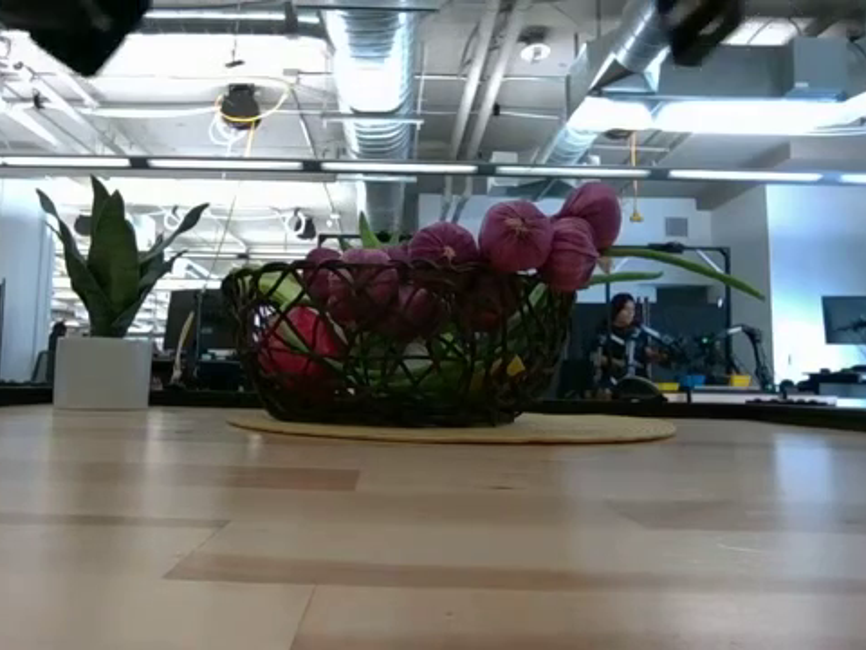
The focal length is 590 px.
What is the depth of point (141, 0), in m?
0.331
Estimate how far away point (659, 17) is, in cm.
32.8
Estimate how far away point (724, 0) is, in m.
0.308
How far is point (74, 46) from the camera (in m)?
0.337
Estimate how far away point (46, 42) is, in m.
0.310
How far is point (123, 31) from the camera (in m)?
0.334
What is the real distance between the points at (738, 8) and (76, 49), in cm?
36.0
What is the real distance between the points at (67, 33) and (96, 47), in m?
0.015
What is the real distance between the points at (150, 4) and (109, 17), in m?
0.024
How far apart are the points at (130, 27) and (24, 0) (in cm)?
11.6
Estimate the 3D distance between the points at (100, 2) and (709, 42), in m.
0.333
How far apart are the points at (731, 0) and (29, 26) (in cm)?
36.5
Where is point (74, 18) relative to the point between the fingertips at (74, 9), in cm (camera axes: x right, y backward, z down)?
-0.1, -0.1, 0.3
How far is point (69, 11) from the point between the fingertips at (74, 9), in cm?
0.3
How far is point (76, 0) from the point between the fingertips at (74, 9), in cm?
0.4
